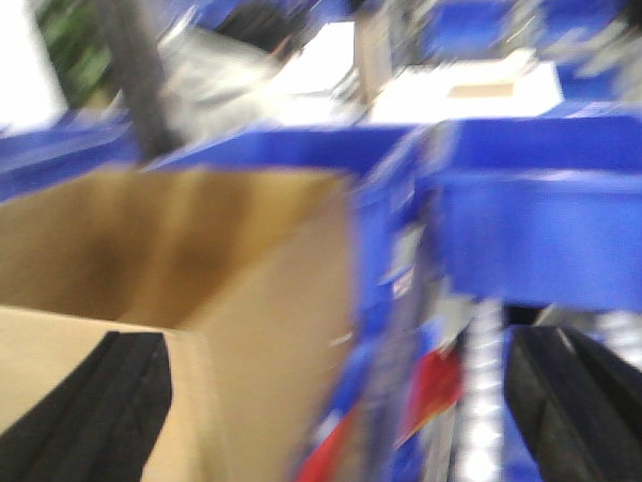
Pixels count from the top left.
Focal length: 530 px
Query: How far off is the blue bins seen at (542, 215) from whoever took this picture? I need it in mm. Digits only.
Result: 624
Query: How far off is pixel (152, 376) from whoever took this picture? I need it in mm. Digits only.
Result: 110
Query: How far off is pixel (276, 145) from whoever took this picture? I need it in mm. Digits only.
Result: 906
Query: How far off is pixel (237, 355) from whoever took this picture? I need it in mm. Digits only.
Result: 314
